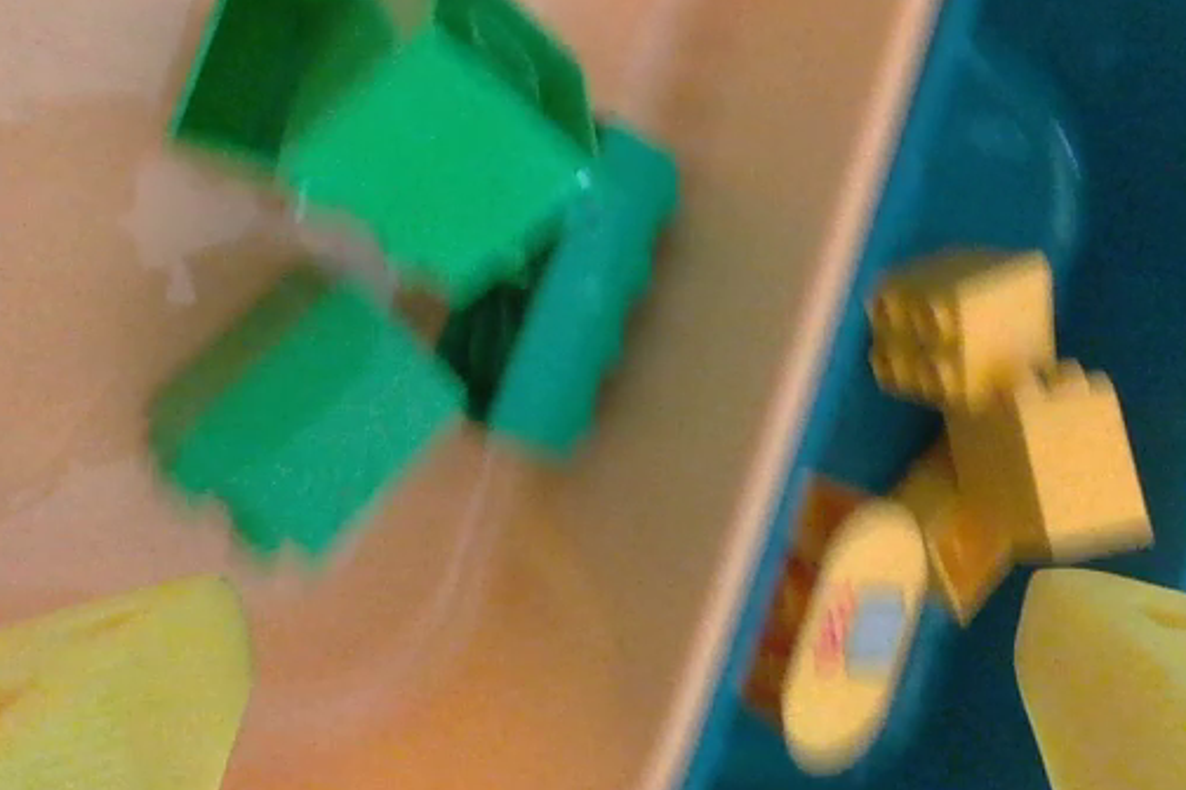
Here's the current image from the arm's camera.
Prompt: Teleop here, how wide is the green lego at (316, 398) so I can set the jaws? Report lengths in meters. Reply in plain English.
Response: Probably around 0.039m.

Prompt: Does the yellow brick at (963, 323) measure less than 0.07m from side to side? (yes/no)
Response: Yes.

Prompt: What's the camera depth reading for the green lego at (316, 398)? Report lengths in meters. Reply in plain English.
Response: That's 0.146m.

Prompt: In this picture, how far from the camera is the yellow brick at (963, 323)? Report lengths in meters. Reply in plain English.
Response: Its depth is about 0.234m.

